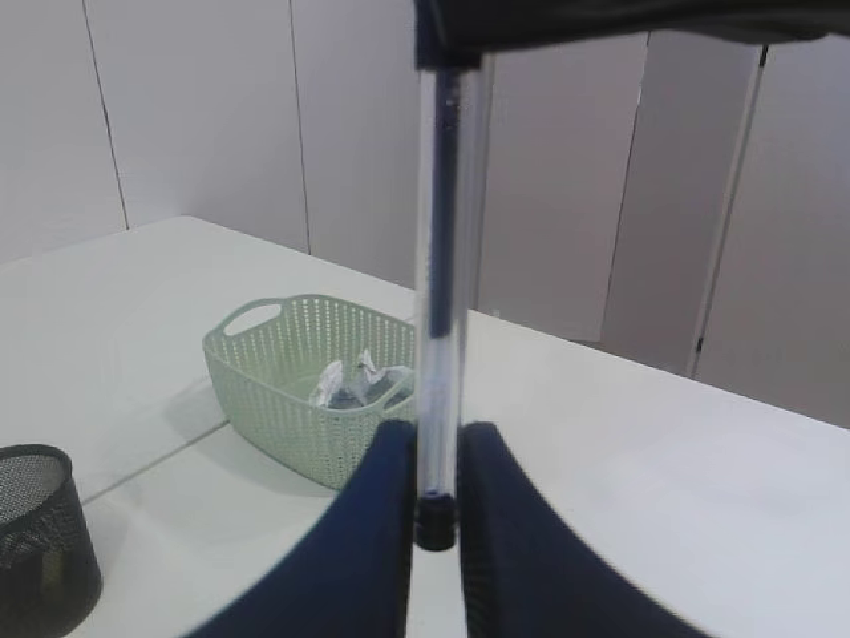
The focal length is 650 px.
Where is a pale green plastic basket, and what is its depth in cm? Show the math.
Position in the image: (267, 366)
Edge pixels: (246, 437), (376, 312)
Span in pixels = sqrt((376 - 246)^2 + (437 - 312)^2) = 180 px
Real span ≈ 17.2 cm
Distance from the camera = focal length * real span / span in pixels = 650 * 17.2 / 180 = 62.1 cm
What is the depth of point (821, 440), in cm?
61.8
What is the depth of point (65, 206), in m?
1.075
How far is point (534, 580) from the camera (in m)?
0.071
